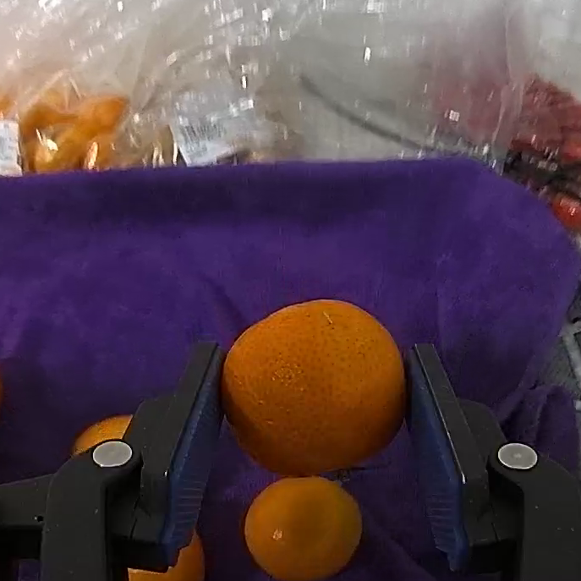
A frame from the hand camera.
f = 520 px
Between the purple towel and the larger orange located at (312, 382), what's closest to the camera? The larger orange.
Teleop here, how wide is the larger orange located at (312, 382) so I can set the jaws in cm? 3.8 centimetres.
